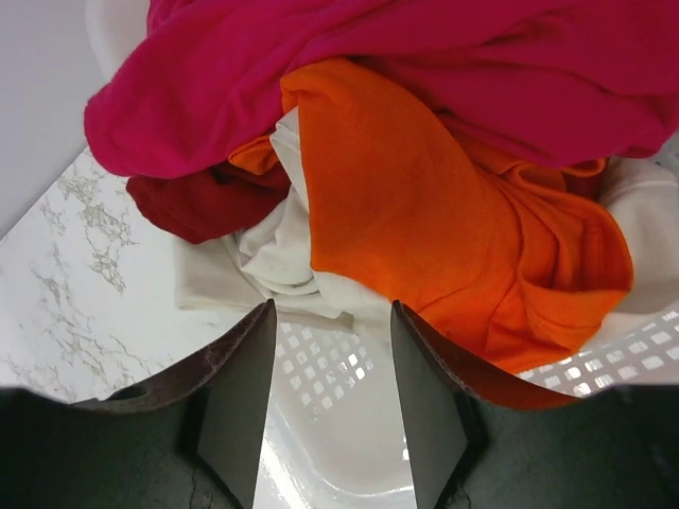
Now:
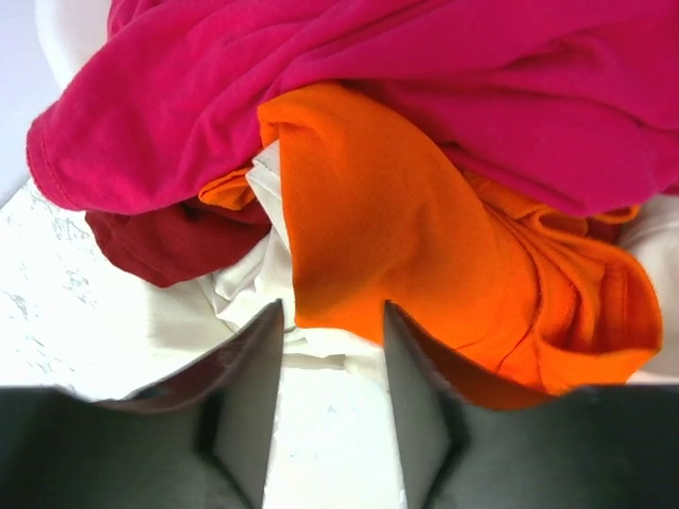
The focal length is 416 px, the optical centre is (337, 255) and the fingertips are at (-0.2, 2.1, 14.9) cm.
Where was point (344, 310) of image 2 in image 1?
[353, 255]
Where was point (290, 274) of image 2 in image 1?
[306, 224]
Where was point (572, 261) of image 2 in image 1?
[550, 212]
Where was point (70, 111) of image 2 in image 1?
[120, 91]
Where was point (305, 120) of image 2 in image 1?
[319, 87]
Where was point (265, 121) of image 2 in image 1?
[287, 90]
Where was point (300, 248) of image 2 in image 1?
[316, 196]
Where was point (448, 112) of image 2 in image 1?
[440, 84]
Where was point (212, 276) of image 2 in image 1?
[235, 237]
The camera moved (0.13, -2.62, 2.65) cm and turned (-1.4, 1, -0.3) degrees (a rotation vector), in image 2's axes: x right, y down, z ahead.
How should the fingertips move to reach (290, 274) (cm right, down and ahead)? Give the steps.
In image 1: (306, 224)
Lens distortion: small
Without the rotation = (306, 224) rotated by (1.4, -1, 0.3) degrees = (299, 214)
Shift in y = 214 - 274 = -60 px
Pixels from centre = 214 - 255 = -41 px
Depth = (focal length × move down - pixels from centre × move ahead) / shift = (416 × (-2.62) - (-41) × 2.65) / (-60) = (-1089.92 - (-108.65)) / (-60) = -981.27 / (-60) = 16.4 cm
Right of the camera = (x - centre x) × depth / focal length = (290 - 337) × 16.4 / 416 = -1.9 cm
Down from the camera = (y - centre y) × depth / focal length = (274 - 255) × 16.4 / 416 = 0.7 cm
From the fingertips = (right, down, depth) - fingertips = (-1.9, 0.7, 16.4) - (-0.2, 2.1, 14.9) = (-1.7, -1.4, 1.5) cm
Is that point where the fingertips would close? no
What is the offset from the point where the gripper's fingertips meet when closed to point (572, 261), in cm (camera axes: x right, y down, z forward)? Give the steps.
In image 1: (550, 212)
Lens distortion: small
Without the rotation = (550, 212) rotated by (1.4, -1, 0.3) degrees = (542, 203)
Shift in y = 203 - 261 = -58 px
Pixels from centre = 203 - 255 = -52 px
Depth = (focal length × move down - pixels from centre × move ahead) / shift = (416 × (-2.62) - (-52) × 2.65) / (-58) = (-1089.92 - (-137.8)) / (-58) = -952.12 / (-58) = 16.4 cm
Right of the camera = (x - centre x) × depth / focal length = (572 - 337) × 16.4 / 416 = 9.3 cm
Down from the camera = (y - centre y) × depth / focal length = (261 - 255) × 16.4 / 416 = 0.2 cm
From the fingertips = (right, down, depth) - fingertips = (9.3, 0.2, 16.4) - (-0.2, 2.1, 14.9) = (9.5, -1.9, 1.5) cm
Is that point where the fingertips would close? no
